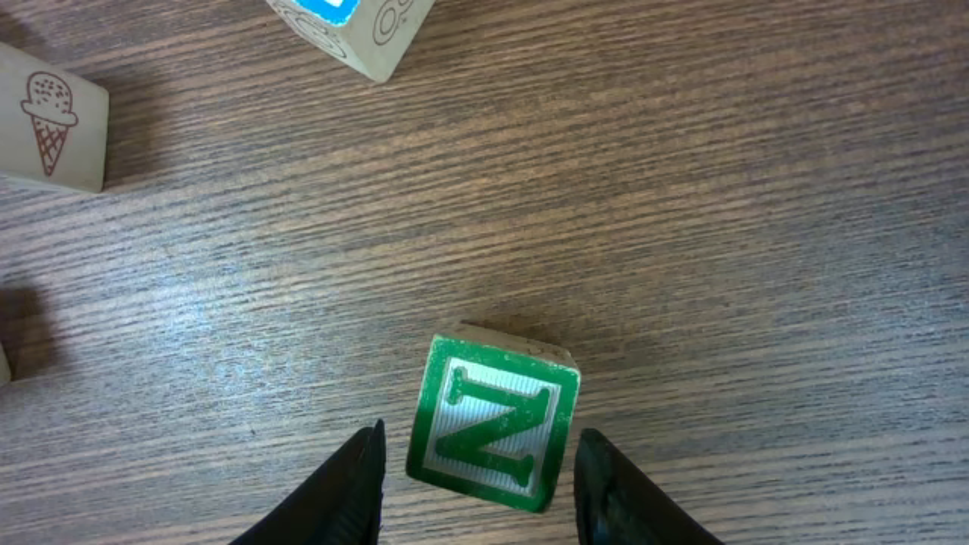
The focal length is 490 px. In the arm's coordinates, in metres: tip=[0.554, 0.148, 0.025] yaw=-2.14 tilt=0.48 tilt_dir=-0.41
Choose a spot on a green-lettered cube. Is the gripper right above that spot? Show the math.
Green-lettered cube: at (500, 391)
Going straight down, the gripper lands at: (478, 451)
Error right in the image ≈ 0.003 m
Error up in the image ≈ 0.012 m
Image right, in the arm's axes = (cos(yaw), sin(yaw)) = (cos(-2.14), sin(-2.14)) = (-0.539, -0.842)
Image up, in the arm's axes = (-sin(yaw), cos(yaw)) = (0.842, -0.539)
Move = error right × image right + error up × image up = 0.003 × (-0.539, -0.842) + 0.012 × (0.842, -0.539) = (0.008, -0.009) m
Target = tip + move = (0.554, 0.148) + (0.008, -0.009) = (0.562, 0.139) m
Length of the move = √(0.008² + (-0.009)²) = 0.012 m
Lined up (within 0.02 m)? 0.012 < 0.02, so yes
